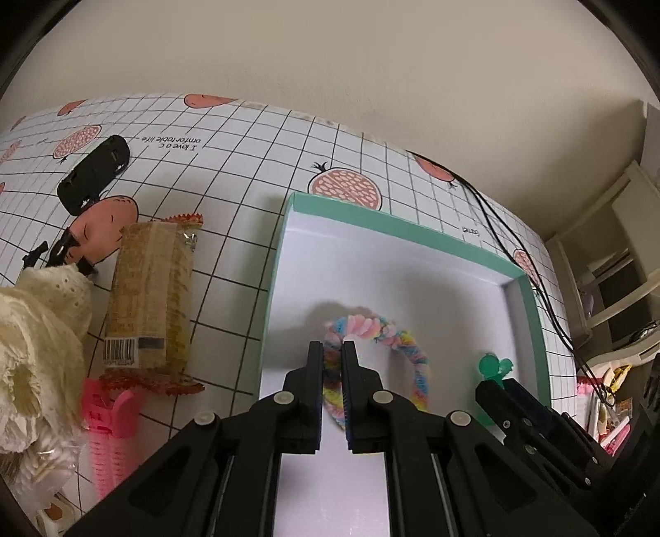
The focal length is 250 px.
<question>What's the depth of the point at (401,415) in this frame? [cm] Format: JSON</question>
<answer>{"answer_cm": 6.5}</answer>
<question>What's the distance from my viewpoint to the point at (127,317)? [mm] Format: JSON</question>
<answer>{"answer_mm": 88}</answer>
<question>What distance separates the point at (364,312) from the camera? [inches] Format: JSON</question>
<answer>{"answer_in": 5.9}</answer>
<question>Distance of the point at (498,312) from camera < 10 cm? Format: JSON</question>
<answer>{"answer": false}</answer>
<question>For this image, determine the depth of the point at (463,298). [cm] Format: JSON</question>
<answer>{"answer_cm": 18.5}</answer>
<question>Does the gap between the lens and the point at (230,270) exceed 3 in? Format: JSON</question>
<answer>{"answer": true}</answer>
